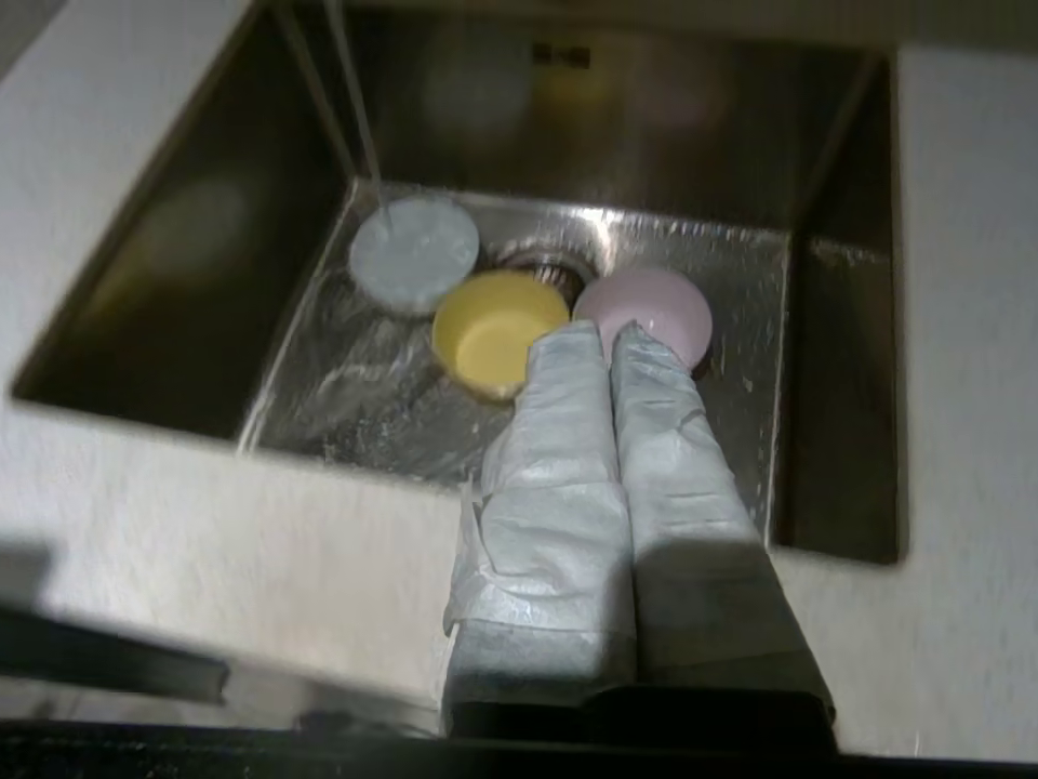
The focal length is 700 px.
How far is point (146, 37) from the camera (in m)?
0.505
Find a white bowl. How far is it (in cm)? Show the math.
Position in the image: (414, 251)
Edge pixels: (368, 296), (459, 205)
Size in the image = √((459 − 368)² + (296 − 205)²) = 129 px
Actual size ≈ 11.6 cm
Depth = focal length × actual size ÷ size in the image = 700 × 11.6 ÷ 129 = 62.9 cm
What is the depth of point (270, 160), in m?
0.560
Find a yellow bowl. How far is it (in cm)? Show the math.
Position in the image: (491, 330)
Edge pixels: (455, 380), (531, 273)
Size in the image = √((531 − 455)² + (380 − 273)²) = 131 px
Actual size ≈ 10.8 cm
Depth = focal length × actual size ÷ size in the image = 700 × 10.8 ÷ 131 = 57.7 cm
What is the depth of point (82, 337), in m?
0.400
